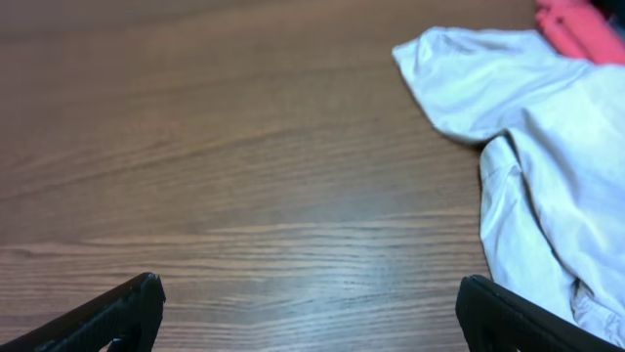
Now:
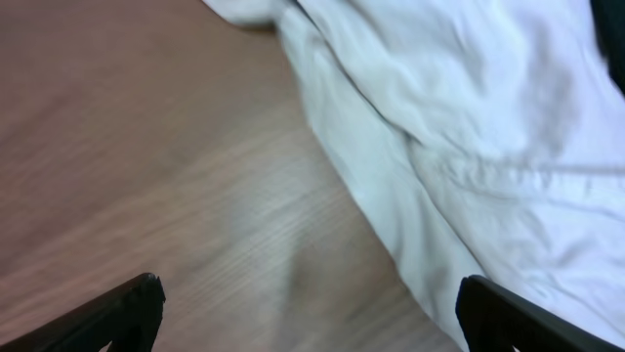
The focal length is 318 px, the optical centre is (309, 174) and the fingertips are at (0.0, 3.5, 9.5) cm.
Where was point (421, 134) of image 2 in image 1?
[594, 286]
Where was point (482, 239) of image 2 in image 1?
out of view
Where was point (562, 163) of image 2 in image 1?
out of view
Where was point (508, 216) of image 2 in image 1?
out of view
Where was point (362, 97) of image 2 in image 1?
[541, 232]
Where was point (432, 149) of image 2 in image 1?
[600, 303]
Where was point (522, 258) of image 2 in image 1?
out of view
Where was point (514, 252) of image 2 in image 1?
out of view
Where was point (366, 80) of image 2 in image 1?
[551, 219]
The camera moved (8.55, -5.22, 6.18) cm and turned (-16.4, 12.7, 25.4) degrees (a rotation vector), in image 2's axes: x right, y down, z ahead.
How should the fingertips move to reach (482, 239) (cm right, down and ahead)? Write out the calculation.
Same point in image 1: out of view, so can't triangulate
Estimated depth ≈ 22.9 cm
Right of the camera = (x - centre x) × depth / focal length = (482 - 309) × 22.9 / 318 = 12.5 cm
Down from the camera = (y - centre y) × depth / focal length = (239 - 174) × 22.9 / 318 = 4.7 cm
Offset = (right, down, depth) - fingertips = (12.5, 4.7, 22.9) - (0.0, 3.5, 9.5) = (12.5, 1.2, 13.4) cm
Is that point where the fingertips would close? no
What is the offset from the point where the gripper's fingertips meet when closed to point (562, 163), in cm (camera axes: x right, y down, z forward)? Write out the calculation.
Same point in image 1: out of view, so can't triangulate
Estimated depth ≈ 22.5 cm
Right of the camera ≈ 18.2 cm
Down from the camera ≈ -0.8 cm
Offset = (right, down, depth) - fingertips = (18.2, -0.8, 22.5) - (0.0, 3.5, 9.5) = (18.2, -4.3, 13.0) cm
Is that point where the fingertips would close? no
